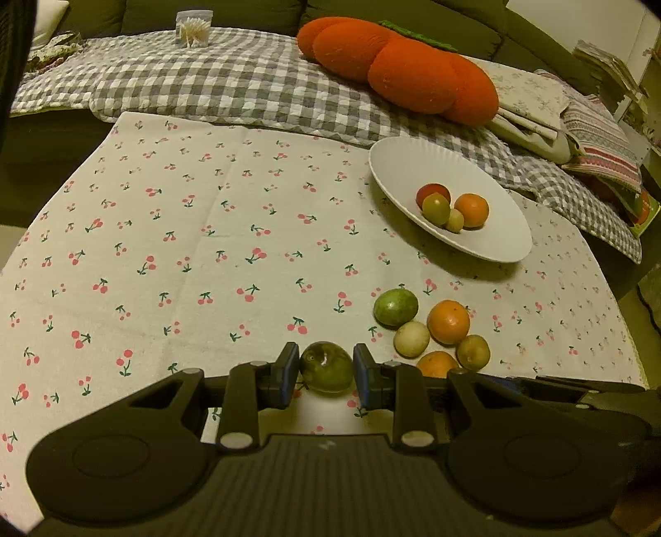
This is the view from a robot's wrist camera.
**Question:** would the green fruit located at x=395, y=306 be more than 6 cm across
**Answer:** No

**Question:** What is the depth value of the orange pumpkin-shaped cushion located at x=412, y=73?
**Answer:** 33.0 cm

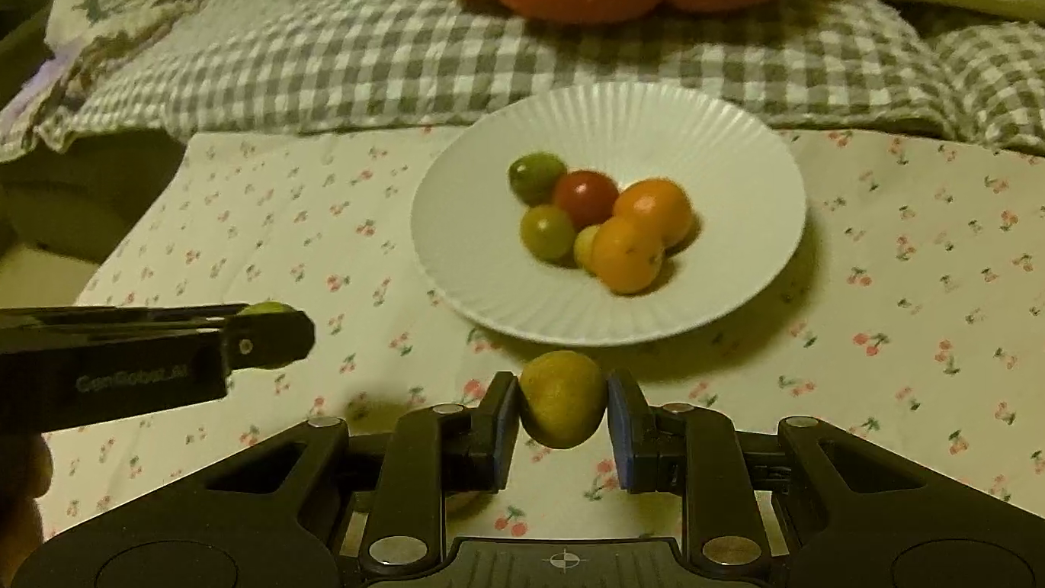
**Question:** would the orange fruit located at x=626, y=252 be more than 6 cm across
**Answer:** No

**Question:** What is the depth value of the yellow-green fruit located at x=563, y=386?
**Answer:** 12.1 cm

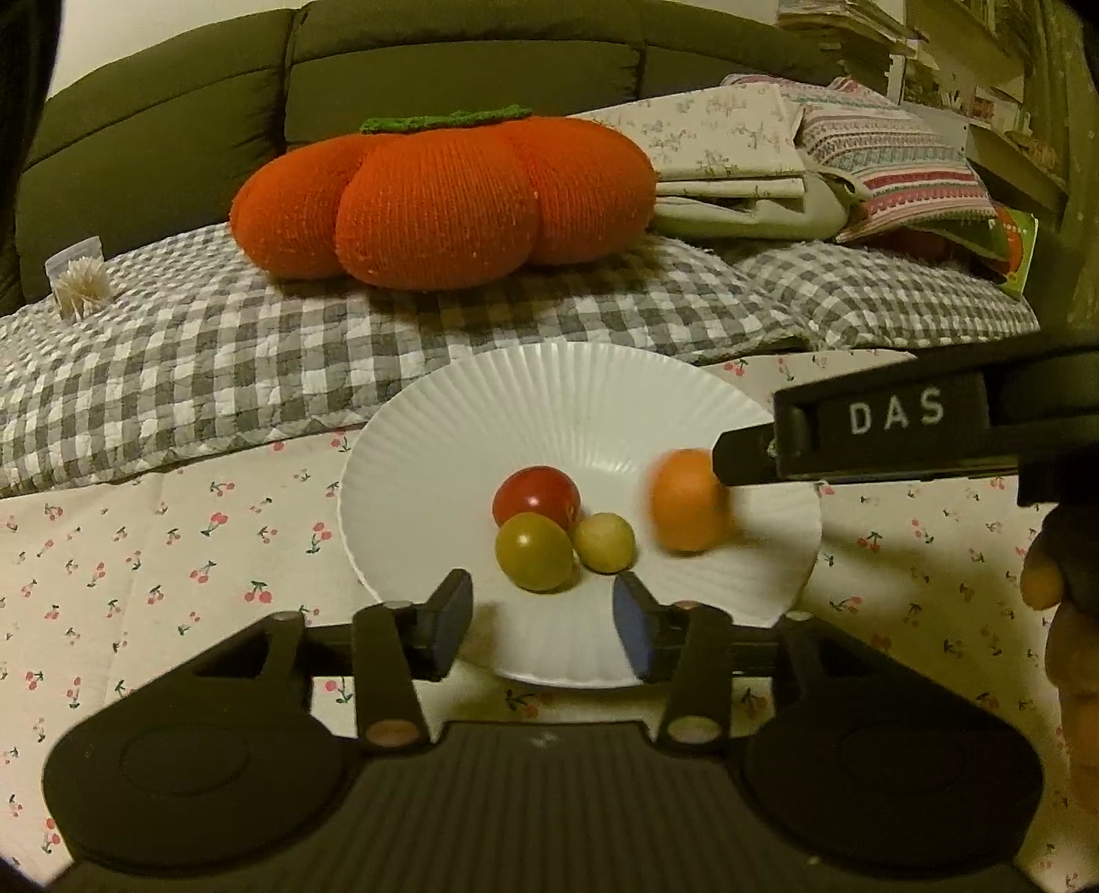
**Question:** would the yellow-green tomato located at x=532, y=547 be more than 1.4 cm across
**Answer:** Yes

**Question:** What is the depth value of the white plate located at x=593, y=411?
**Answer:** 28.2 cm

